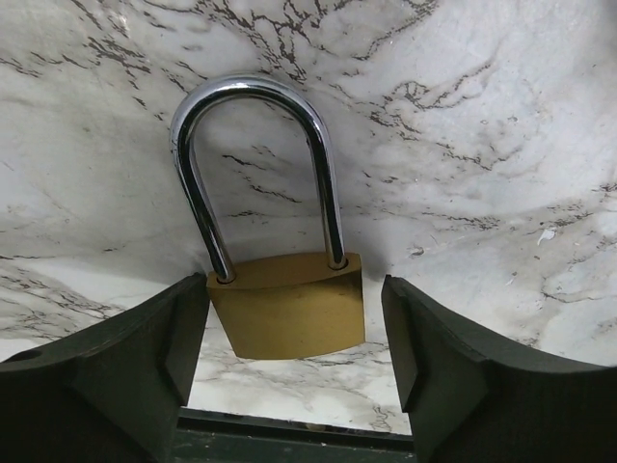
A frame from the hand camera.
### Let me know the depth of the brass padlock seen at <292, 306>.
About 5.4 in.

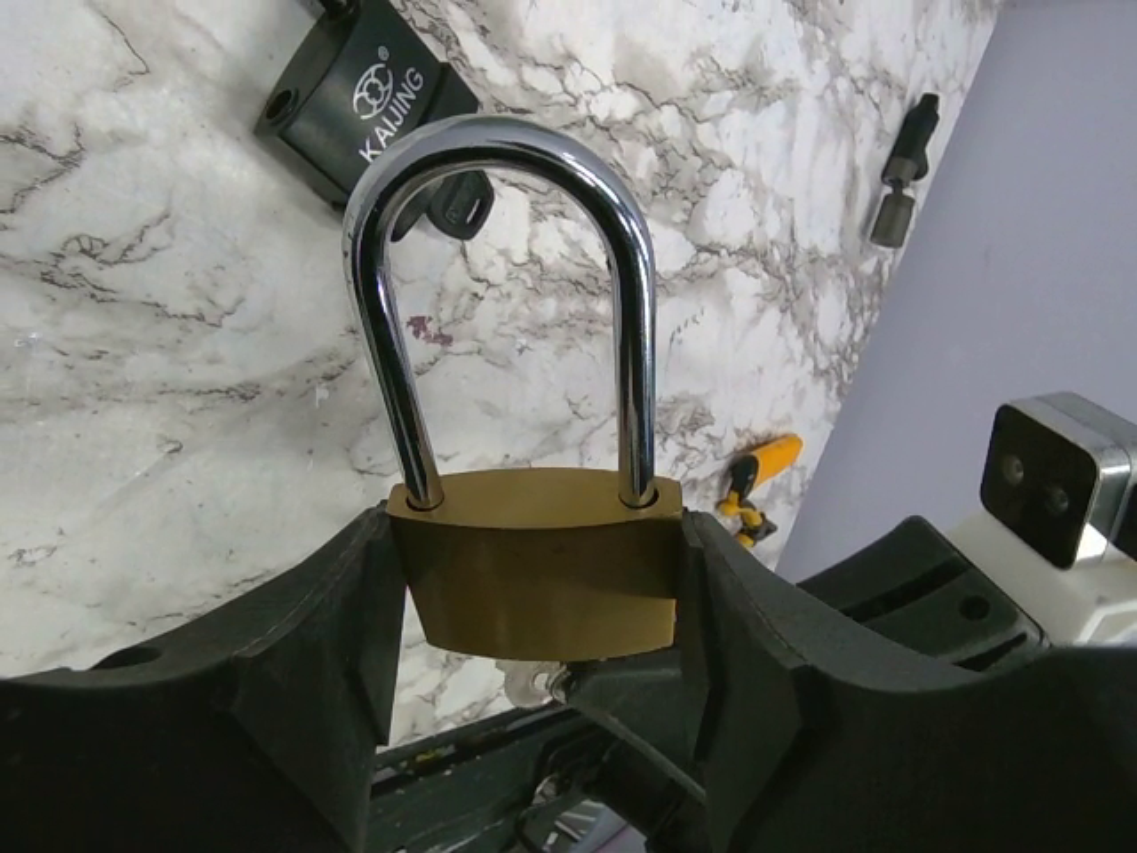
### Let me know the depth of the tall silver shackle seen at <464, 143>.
About 3.7 in.

